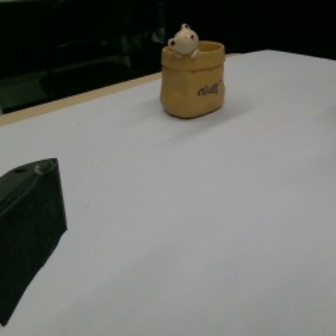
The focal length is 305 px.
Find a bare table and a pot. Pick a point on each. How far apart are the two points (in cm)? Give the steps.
Bare table: pixel (231, 196), depth: about 24.9 cm
Pot: pixel (193, 79), depth: about 35.5 cm
Difference across the image: about 13.1 cm
Depth difference = 35.5 - 24.9 = 10.6 cm
Distance = sqrt(difference across the image^2 + depth difference^2) = sqrt(13.1^2 + 10.6^2) = 16.9 cm
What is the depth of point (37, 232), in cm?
7.7
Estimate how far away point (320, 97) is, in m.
0.43
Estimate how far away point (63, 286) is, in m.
0.18
